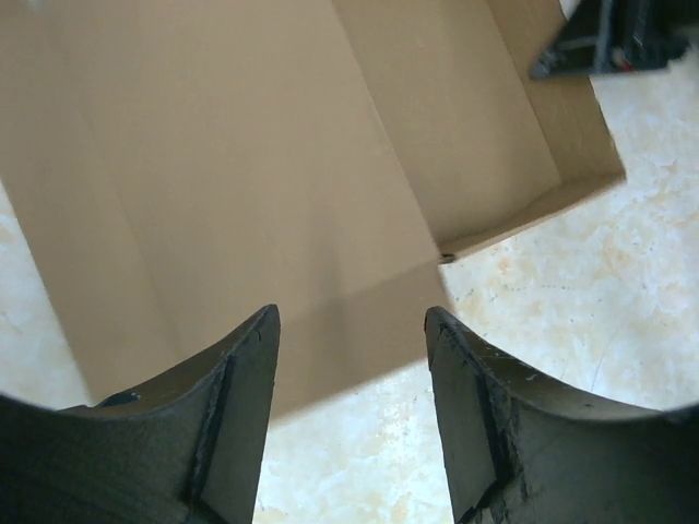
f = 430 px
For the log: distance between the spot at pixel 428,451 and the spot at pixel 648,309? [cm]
26.6 cm
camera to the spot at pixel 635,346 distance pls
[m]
0.403 m
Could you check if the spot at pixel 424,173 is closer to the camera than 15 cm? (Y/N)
N
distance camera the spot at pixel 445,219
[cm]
35.9 cm
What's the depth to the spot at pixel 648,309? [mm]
414 mm
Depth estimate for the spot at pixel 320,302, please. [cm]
27.2 cm
